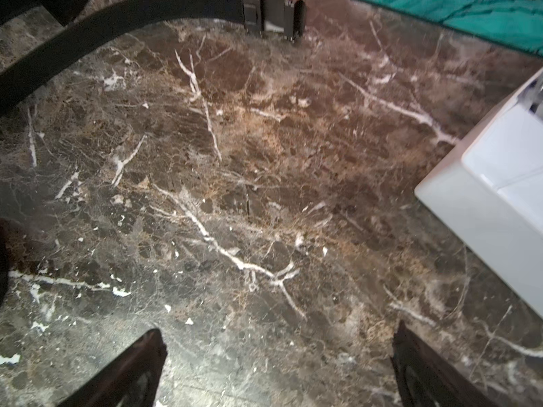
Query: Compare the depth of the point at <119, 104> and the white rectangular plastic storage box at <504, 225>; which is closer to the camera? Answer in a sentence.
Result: Measured from the camera, the closer of the point at <119, 104> and the white rectangular plastic storage box at <504, 225> is the white rectangular plastic storage box at <504, 225>.
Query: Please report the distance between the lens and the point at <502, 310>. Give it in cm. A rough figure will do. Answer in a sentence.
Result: In this image, the depth of the point at <502, 310> is roughly 23 cm.
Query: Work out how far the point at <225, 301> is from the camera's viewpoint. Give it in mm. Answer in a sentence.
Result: From the lens, the point at <225, 301> is about 247 mm away.
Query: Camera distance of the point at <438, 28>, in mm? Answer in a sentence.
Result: Measured from the camera, the point at <438, 28> is 304 mm away.
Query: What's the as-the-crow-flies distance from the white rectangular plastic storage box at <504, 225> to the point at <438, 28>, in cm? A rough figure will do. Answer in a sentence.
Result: The distance from the white rectangular plastic storage box at <504, 225> to the point at <438, 28> is 26 cm.
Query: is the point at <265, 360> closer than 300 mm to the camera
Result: yes
